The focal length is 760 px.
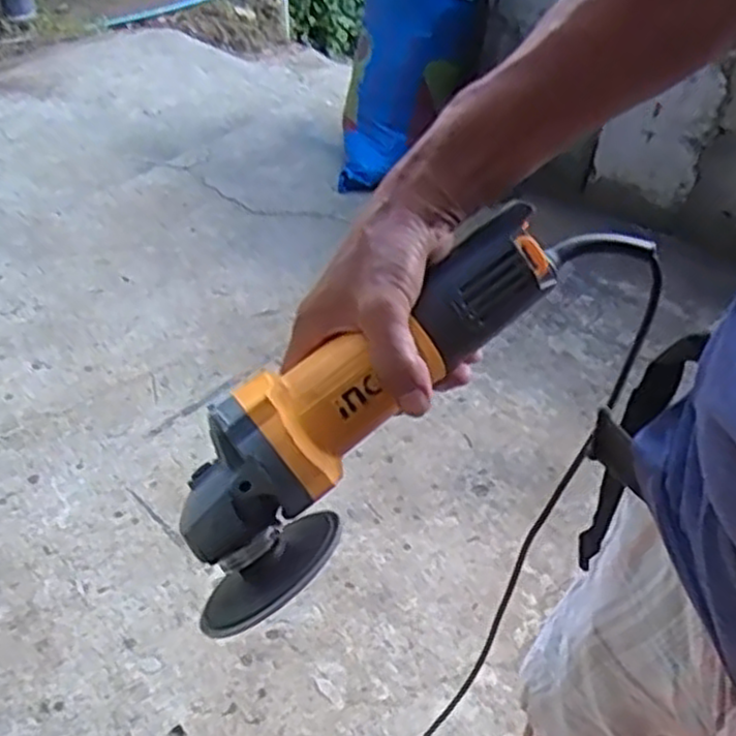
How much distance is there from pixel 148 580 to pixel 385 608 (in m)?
0.409

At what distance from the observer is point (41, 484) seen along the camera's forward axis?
1.453 metres

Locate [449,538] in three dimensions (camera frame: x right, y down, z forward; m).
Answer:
(0.150, 0.315, 1.424)

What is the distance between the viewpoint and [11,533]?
136.4 cm

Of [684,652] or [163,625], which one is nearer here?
[684,652]

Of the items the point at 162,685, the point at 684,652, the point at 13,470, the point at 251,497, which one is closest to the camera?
the point at 251,497

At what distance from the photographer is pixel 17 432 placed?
1.542 metres

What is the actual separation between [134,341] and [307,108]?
1.398 metres

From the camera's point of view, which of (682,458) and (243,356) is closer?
(682,458)

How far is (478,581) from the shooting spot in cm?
136.4

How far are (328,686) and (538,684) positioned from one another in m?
0.563

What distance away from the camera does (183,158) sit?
7.981 feet

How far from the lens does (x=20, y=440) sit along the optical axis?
1.526 metres

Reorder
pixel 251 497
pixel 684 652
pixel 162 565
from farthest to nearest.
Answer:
pixel 162 565 → pixel 684 652 → pixel 251 497

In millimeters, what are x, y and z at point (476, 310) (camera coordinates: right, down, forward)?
(60, -32, 428)

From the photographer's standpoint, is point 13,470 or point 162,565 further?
point 13,470

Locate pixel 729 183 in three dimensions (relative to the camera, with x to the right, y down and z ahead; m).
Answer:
(1.013, -0.518, 2.146)

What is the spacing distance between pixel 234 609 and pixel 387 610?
948mm

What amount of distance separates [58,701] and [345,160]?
1748 millimetres

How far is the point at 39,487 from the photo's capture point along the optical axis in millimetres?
1447

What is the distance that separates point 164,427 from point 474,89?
4.218 feet

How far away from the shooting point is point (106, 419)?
1.597 metres

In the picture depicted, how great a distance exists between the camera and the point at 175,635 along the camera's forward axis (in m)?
1.238
